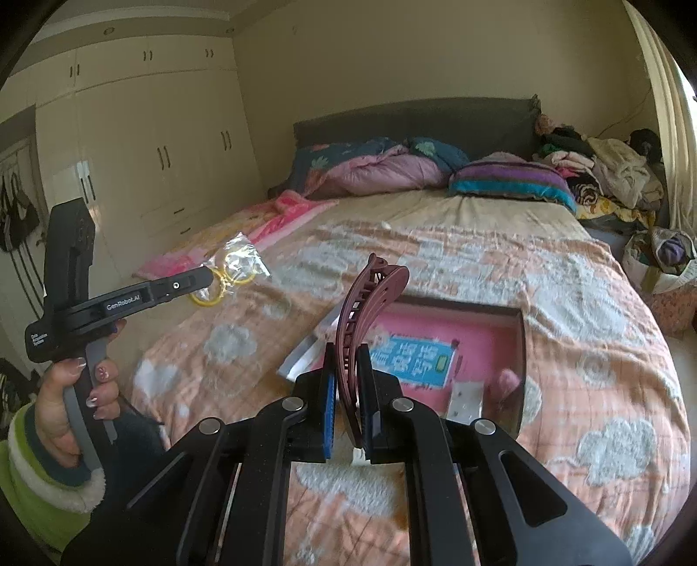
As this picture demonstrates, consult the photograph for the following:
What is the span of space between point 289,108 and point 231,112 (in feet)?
2.275

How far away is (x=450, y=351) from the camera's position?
0.354 metres

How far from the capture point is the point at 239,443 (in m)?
0.063

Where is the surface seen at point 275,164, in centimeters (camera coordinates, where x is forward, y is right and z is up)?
(265.9, -78.0, 133.4)

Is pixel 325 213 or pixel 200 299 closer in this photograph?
pixel 200 299

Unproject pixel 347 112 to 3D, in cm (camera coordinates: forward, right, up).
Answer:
(202.5, 0.3, 153.6)

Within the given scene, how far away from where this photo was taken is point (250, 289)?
63.4 centimetres

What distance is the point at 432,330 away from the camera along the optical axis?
0.404 metres

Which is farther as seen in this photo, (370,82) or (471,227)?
(370,82)

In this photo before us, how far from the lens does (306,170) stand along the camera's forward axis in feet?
4.674

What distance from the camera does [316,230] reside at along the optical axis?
3.088ft

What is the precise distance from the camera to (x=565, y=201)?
85.9 centimetres

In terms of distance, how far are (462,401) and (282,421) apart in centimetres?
26.7

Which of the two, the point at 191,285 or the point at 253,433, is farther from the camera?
the point at 191,285

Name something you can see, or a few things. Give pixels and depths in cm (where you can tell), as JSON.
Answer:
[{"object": "pink-and-blue quilt", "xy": [384, 167], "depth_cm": 131.8}, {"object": "peach cloud-patterned blanket", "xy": [587, 330]}, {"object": "bed", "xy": [435, 243], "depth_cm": 69.1}, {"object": "pink-lined box", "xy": [515, 317], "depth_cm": 35.7}]

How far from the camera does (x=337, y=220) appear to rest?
106.6 centimetres

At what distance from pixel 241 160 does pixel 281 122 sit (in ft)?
2.002

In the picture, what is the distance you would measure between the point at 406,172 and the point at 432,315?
1.081 meters
